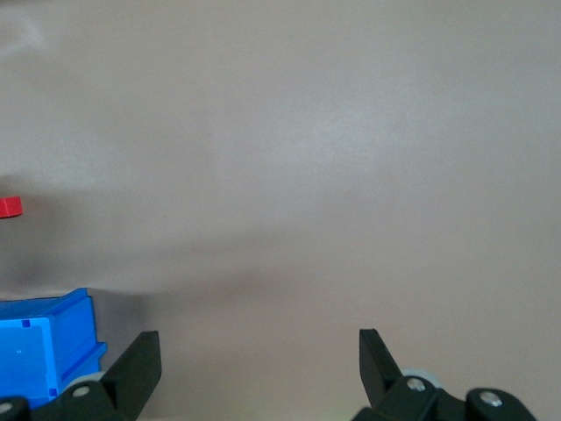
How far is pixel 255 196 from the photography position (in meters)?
0.65

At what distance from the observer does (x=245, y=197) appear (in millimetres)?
651

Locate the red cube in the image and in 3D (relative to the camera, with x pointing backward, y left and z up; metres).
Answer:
(8, 205), at (-0.634, 0.518, 0.012)

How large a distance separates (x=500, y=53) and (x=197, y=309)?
2.451 ft

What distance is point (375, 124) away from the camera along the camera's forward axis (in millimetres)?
631

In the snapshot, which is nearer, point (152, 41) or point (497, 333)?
point (152, 41)

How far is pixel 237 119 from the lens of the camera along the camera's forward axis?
2.086ft

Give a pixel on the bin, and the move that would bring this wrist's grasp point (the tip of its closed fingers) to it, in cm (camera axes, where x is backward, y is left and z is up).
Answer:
[48,346], offset (-36.2, 35.6, -15.0)

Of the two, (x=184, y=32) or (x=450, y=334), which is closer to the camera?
(x=184, y=32)

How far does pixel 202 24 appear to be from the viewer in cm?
61.8

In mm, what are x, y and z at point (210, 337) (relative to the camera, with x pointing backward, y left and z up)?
(-683, 145, -253)

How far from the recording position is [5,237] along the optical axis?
67.0 centimetres

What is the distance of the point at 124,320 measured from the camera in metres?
0.68

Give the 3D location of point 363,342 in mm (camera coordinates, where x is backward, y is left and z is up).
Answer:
(-146, -35, -57)

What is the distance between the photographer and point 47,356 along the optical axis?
20.80 inches

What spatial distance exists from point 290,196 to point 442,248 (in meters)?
0.31

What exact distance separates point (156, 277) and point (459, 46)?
720 millimetres

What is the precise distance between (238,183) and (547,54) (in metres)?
0.61
